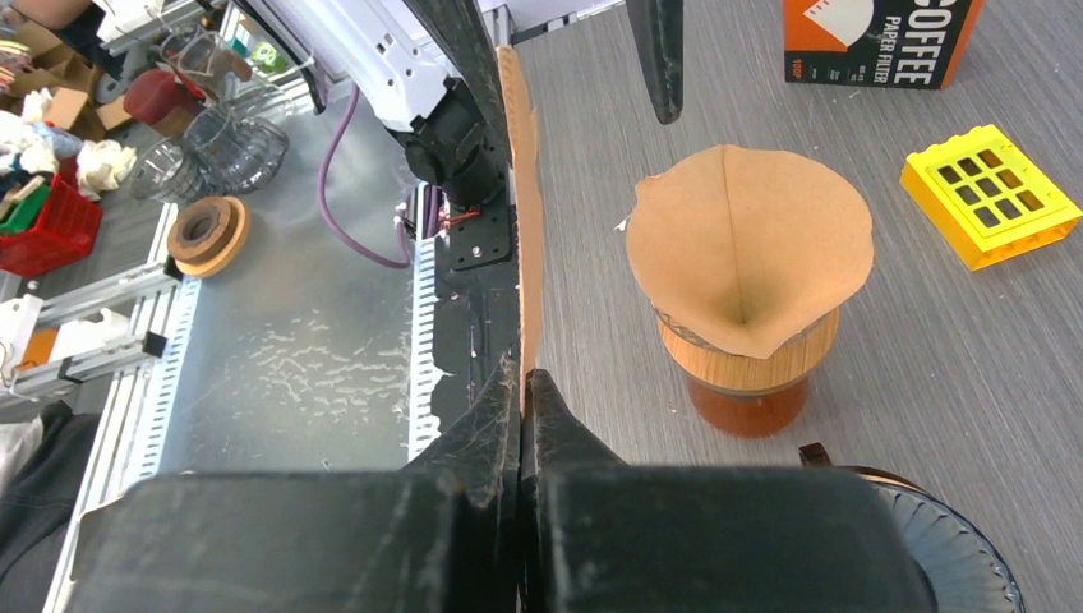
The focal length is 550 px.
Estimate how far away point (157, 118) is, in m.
0.745
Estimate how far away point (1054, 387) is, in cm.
36.8
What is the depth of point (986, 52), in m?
0.481
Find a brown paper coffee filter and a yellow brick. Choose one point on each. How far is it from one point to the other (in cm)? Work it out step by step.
Brown paper coffee filter: at (750, 224), depth ~ 29.4 cm
Yellow brick: at (994, 204), depth ~ 39.6 cm
Offset across the image ~ 22.1 cm
Depth offset = 39.6 - 29.4 = 10.2 cm
Distance = sqrt(offset across the image**2 + depth offset**2) = sqrt(22.1**2 + 10.2**2) = 24.3 cm
